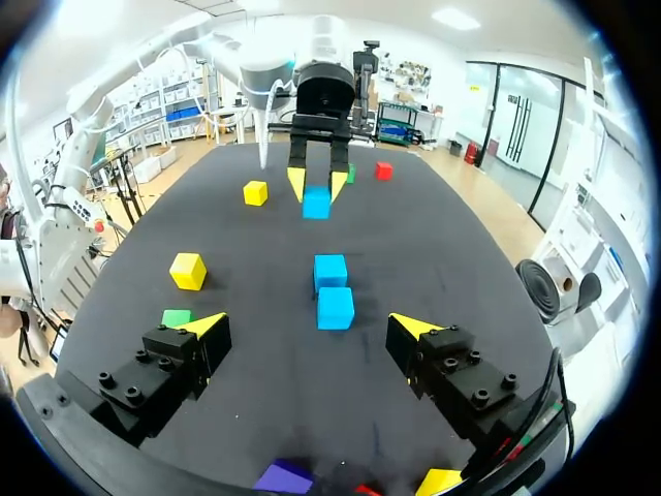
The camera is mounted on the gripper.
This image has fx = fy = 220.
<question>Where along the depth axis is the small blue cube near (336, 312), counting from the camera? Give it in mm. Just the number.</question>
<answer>179</answer>
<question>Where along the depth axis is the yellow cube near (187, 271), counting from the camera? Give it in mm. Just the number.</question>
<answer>200</answer>
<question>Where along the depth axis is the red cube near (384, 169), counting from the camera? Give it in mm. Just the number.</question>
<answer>446</answer>
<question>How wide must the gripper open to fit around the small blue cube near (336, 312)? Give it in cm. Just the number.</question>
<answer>3.1</answer>
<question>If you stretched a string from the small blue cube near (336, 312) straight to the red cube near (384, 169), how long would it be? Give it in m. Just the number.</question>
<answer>0.369</answer>
